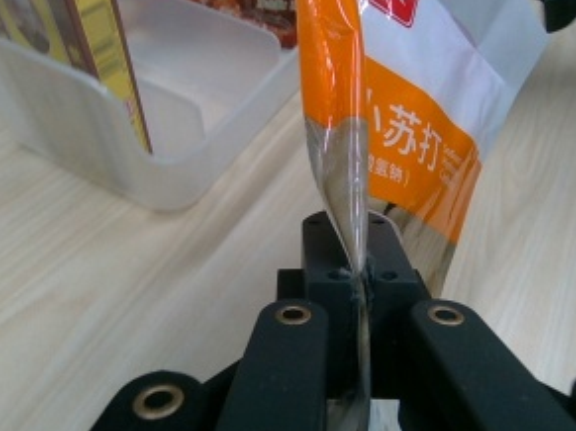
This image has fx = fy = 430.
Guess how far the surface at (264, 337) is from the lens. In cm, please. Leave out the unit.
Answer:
6.7
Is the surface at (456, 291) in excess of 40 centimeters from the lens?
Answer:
no
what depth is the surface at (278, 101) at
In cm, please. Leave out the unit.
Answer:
29.3
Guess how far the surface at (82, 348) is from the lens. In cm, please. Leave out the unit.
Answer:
19.7
